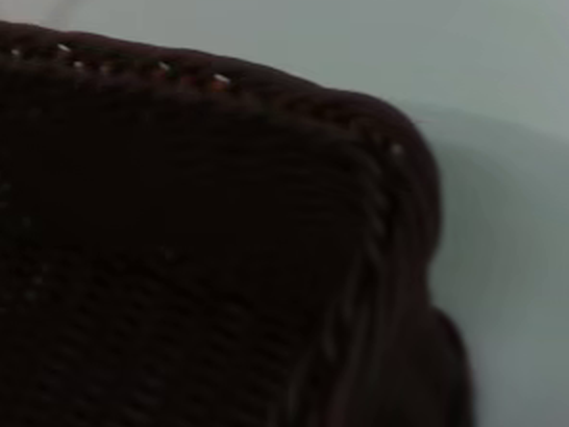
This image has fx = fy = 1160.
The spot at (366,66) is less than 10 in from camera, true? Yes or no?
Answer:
No.
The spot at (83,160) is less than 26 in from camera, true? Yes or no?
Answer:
Yes.
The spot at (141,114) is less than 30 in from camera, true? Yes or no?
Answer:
Yes.
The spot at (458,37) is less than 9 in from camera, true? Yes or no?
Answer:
No.
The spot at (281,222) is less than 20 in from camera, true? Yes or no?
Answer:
Yes.
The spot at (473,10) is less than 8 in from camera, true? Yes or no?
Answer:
No.
